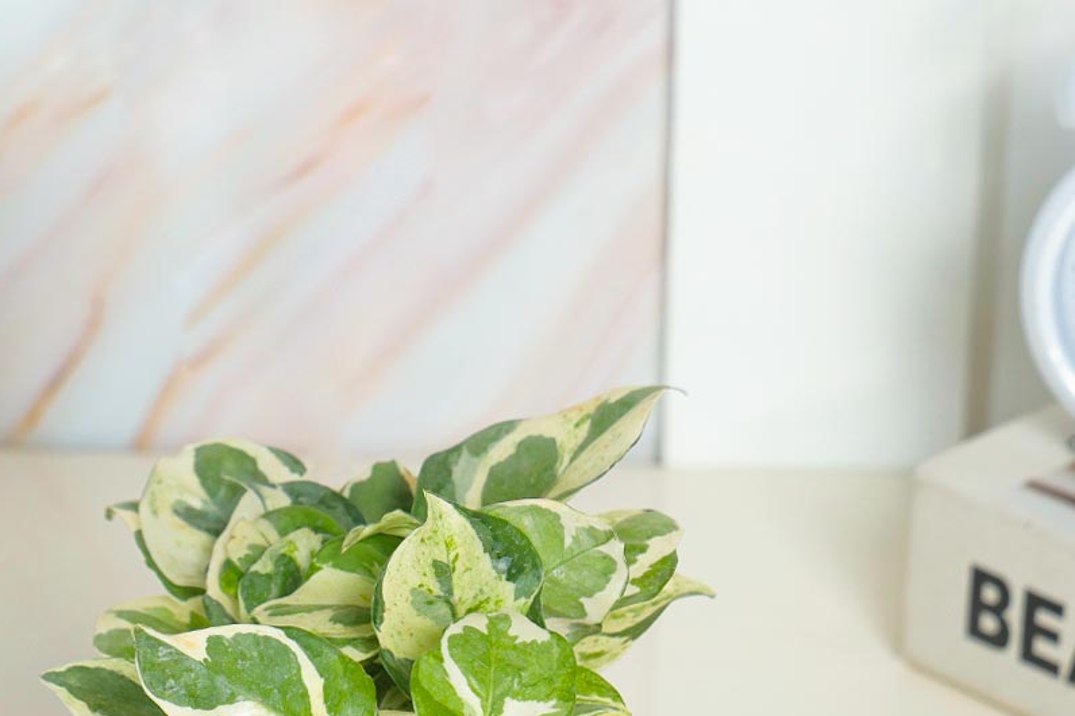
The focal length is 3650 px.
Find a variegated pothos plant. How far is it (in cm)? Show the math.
Pixel: (381, 620)
Opposite edges: (49, 678), (673, 562)
Apparent size = sqrt((673 - 49)**2 + (678 - 562)**2) = 635 px
Real size ~ 17.3 cm
Depth = focal length * real size / apparent size = 3650 * 17.3 / 635 = 99.4 cm
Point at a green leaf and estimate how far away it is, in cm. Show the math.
Pixel: (540, 453)
Opposite edges: (423, 491), (662, 395)
Apparent size = sqrt((662 - 423)**2 + (491 - 395)**2) = 258 px
Real size ~ 7.3 cm
Depth = focal length * real size / apparent size = 3650 * 7.3 / 258 = 103.3 cm
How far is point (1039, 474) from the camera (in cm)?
139.0
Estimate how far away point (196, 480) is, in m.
1.050
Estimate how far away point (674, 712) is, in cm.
139.4
